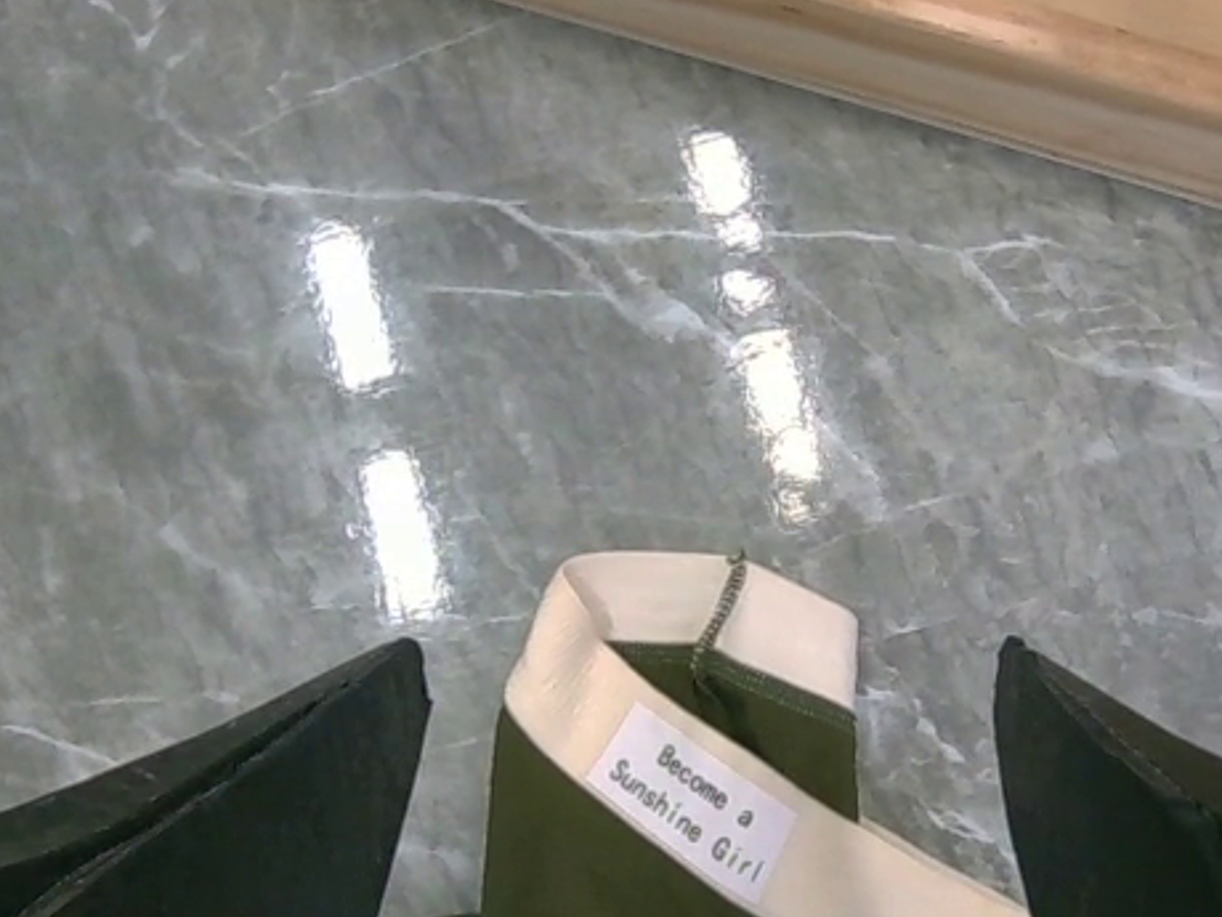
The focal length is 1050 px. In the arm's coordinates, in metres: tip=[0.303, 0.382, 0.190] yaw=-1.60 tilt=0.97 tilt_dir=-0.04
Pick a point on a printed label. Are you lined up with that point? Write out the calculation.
Printed label: at (662, 782)
Spot straight below the gripper: (717, 652)
Error right in the picture ≈ -0.016 m
Error up in the picture ≈ -0.037 m
Picture right, in the arm's axes = (cos(yaw), sin(yaw)) = (cos(-1.60), sin(-1.60)) = (-0.029, -1.000)
Picture up, in the arm's axes = (-sin(yaw), cos(yaw)) = (1.000, -0.029)
Move = error right * picture right + error up * picture up = -0.016 * (-0.029, -1.000) + (-0.037) * (1.000, -0.029) = (-0.037, 0.017) m
Target = tip + move = (0.303, 0.382) + (-0.037, 0.017) = (0.266, 0.399) m
Distance to move = sqrt((-0.037)^2 + 0.017^2) = 0.041 m
Lined up (within 0.02 m)? 0.041 >= 0.02, so no
